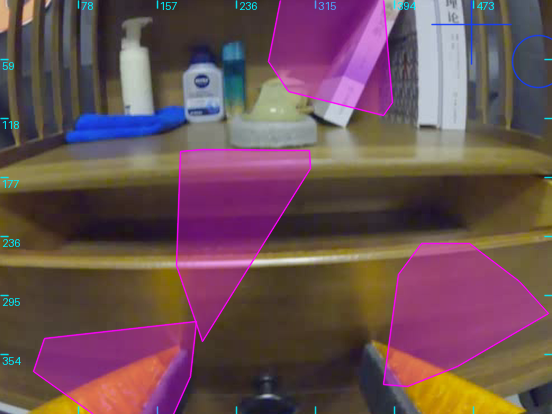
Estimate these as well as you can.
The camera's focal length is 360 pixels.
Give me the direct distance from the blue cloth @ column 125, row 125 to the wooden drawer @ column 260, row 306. roughly 38.7cm
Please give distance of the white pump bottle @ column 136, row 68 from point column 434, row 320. roughly 51.6cm
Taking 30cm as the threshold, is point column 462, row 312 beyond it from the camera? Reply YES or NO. NO
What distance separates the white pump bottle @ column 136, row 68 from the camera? roughly 46.7cm
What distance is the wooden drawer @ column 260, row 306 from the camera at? roughly 12.8cm
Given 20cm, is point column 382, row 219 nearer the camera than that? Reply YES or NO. NO
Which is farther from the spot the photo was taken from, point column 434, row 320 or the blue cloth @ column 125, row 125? the blue cloth @ column 125, row 125
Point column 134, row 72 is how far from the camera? roughly 46.8cm
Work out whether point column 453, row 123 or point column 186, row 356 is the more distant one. point column 453, row 123
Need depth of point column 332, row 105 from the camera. roughly 41.9cm
